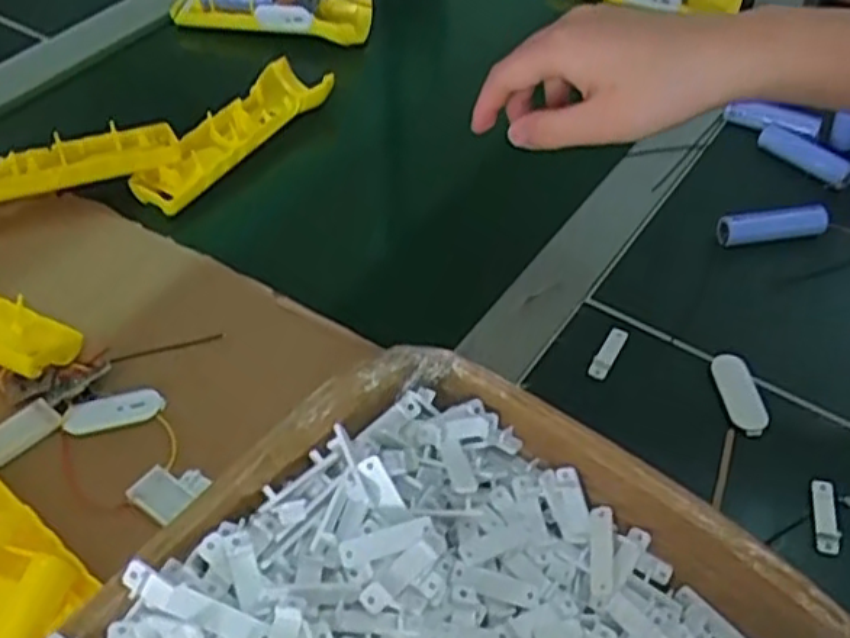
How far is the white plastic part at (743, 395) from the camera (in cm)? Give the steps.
Edges: (722, 353), (757, 436)
Real size ≈ 4.8 cm
Apparent size = √((757 − 722)² + (436 − 353)²) = 90 px
Focal length ≈ 870 px
Depth = focal length × real size ÷ apparent size = 870 × 4.8 ÷ 90 = 46.4 cm
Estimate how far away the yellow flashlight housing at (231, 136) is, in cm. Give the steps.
Edges: (155, 207), (333, 73)
Real size ≈ 15.2 cm
Apparent size = √((333 − 155)² + (207 − 73)²) = 223 px
Depth = focal length × real size ÷ apparent size = 870 × 15.2 ÷ 223 = 59.3 cm
